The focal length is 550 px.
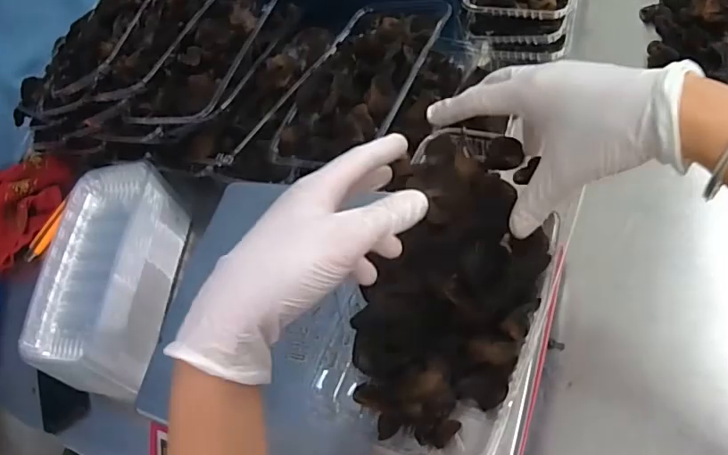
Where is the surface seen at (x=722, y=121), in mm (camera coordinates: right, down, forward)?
(158, -50, 204)

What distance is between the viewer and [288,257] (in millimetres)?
241

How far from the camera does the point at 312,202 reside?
270 mm

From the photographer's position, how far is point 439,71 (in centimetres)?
56.7

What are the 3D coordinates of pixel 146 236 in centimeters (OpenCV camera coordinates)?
(-22.9, 0.7, 54.5)

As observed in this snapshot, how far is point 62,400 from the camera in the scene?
570 mm

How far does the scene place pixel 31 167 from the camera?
810mm

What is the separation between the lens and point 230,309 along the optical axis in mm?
233

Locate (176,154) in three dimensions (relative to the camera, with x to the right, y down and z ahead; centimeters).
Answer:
(-24.9, -9.7, 69.3)

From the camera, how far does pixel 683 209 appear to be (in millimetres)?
439

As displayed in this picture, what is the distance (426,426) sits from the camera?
0.30 m

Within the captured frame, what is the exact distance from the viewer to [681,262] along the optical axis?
1.385 feet
